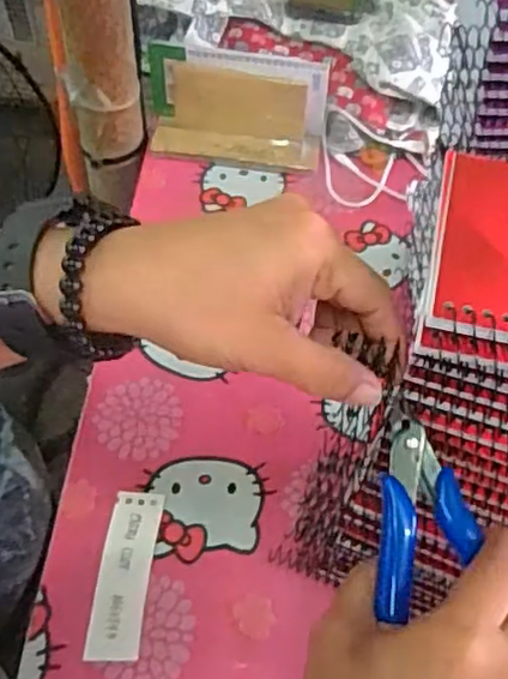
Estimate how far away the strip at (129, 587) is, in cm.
46.0
